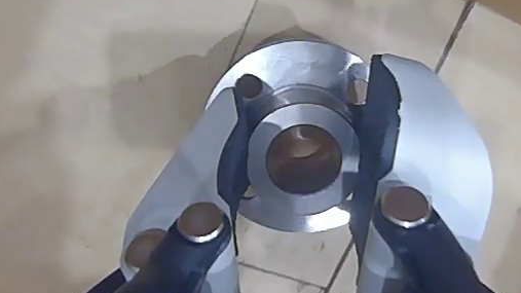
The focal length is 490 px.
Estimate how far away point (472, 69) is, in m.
0.16
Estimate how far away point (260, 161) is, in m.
0.12
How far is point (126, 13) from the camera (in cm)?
14.0
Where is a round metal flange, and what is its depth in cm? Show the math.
Position in the image: (296, 156)
Endpoints: (275, 229), (293, 39)
Apparent size = √((293 - 275)² + (229 - 39)²) = 191 px
Actual size ≈ 5.0 cm
Distance = focal length · actual size / apparent size = 490 · 5.0 / 191 = 12.8 cm
